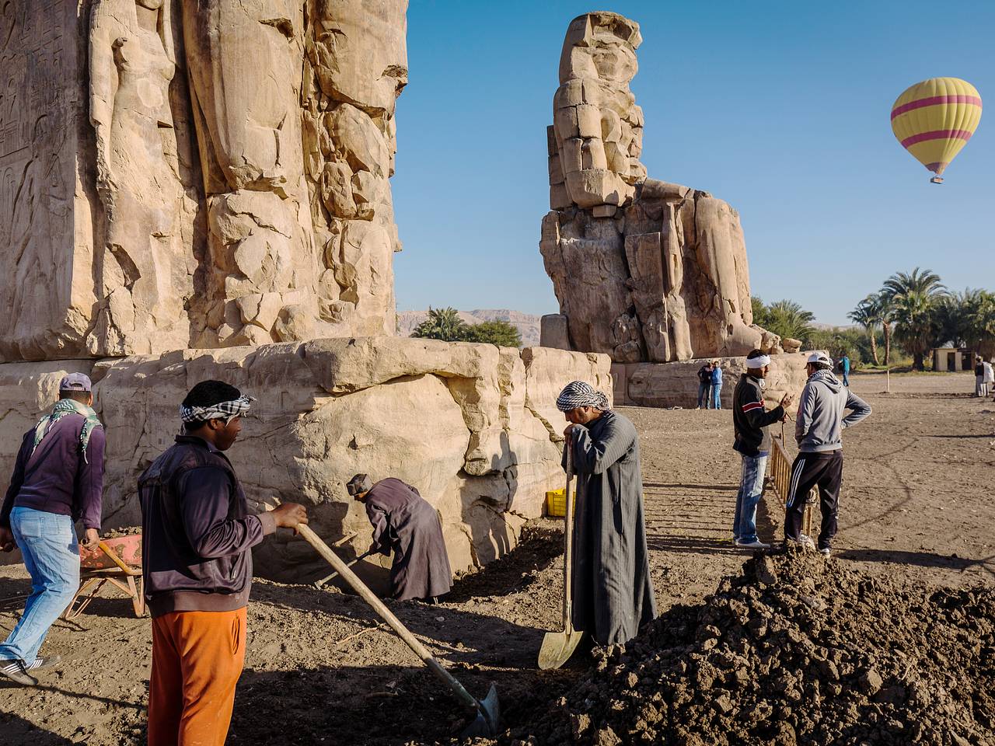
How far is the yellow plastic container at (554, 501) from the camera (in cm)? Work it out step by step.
Edge pixels: (556, 489), (556, 518)
Actual size ≈ 24.3 cm
Size in pixels = 518 - 489 = 29 px
Focal length ≈ 730 px
Depth = focal length · actual size / size in pixels = 730 · 24.3 / 29 = 611.7 cm
